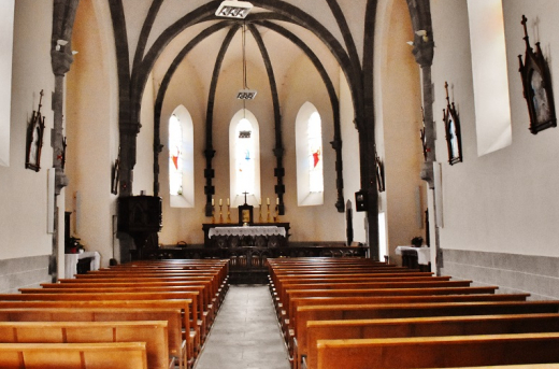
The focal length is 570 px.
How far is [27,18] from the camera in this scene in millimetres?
9453

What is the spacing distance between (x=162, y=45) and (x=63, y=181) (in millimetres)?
8169

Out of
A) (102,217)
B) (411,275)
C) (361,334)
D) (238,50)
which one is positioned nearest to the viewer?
(361,334)

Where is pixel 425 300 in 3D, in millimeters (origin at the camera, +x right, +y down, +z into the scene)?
(1439, 1149, 5860)

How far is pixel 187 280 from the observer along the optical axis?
834 centimetres

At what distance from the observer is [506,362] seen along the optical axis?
3607 millimetres

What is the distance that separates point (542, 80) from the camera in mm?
6327

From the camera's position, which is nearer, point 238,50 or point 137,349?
point 137,349

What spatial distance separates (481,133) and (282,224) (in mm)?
15193

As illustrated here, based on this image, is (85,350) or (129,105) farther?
(129,105)

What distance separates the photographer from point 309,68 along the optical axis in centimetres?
2439

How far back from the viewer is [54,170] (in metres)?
10.5

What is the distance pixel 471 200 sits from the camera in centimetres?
897

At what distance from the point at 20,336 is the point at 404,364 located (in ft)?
8.78

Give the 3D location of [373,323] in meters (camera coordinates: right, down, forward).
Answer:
(0.63, 0.94, 3.98)

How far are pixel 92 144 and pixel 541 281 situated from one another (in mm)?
12000

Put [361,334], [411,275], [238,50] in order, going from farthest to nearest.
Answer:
[238,50]
[411,275]
[361,334]

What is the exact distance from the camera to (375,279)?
8054mm

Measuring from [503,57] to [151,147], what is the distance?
50.1 feet

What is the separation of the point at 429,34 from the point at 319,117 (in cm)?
1376

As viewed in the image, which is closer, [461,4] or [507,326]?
[507,326]

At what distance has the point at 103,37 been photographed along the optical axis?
1477 centimetres

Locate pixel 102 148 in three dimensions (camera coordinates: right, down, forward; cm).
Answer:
(-483, -97, 1526)
